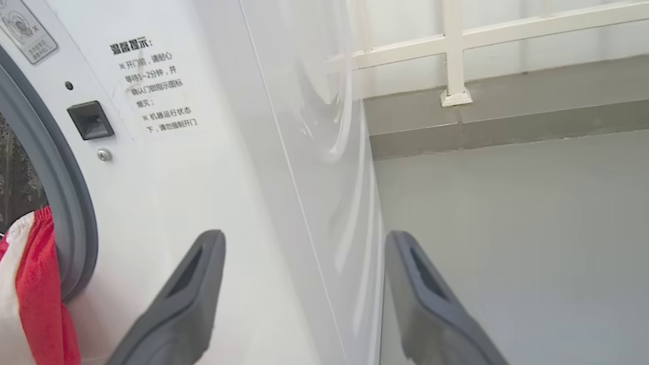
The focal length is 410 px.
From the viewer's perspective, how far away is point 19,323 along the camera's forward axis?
0.286 metres

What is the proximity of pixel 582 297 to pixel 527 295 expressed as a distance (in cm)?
7.3

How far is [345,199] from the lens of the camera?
1.443 ft

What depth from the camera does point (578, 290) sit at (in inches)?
24.71

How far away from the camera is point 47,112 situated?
236mm

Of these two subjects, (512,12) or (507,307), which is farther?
(512,12)

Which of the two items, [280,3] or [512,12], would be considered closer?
[280,3]

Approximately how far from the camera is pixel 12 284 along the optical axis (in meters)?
0.290

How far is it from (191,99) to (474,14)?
0.930 meters

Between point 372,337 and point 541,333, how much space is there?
0.787 ft

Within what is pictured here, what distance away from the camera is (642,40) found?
3.280 ft

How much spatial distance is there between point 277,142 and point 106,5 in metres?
0.116

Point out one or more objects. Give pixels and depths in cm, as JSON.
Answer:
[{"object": "white railing", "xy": [450, 36], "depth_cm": 95.8}]

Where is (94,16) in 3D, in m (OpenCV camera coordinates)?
(-0.105, -0.076, 0.175)

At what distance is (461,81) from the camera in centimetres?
101.1

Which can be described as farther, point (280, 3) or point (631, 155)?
point (631, 155)

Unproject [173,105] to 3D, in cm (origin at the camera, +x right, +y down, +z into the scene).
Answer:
(-7.4, -3.8, 19.5)

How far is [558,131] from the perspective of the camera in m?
0.960
